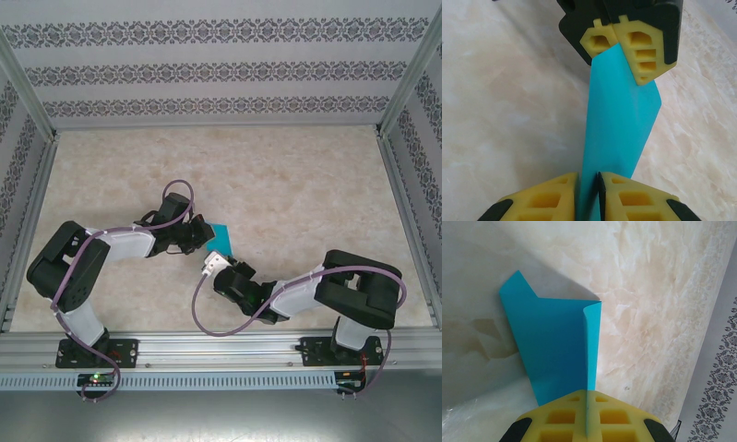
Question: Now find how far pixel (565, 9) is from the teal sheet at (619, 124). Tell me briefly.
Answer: Somewhere around 2.5 in.

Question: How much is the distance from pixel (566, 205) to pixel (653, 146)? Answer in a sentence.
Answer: I'd say 4.7 in.

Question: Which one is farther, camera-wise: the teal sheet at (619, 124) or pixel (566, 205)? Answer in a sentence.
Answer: I'd go with the teal sheet at (619, 124).

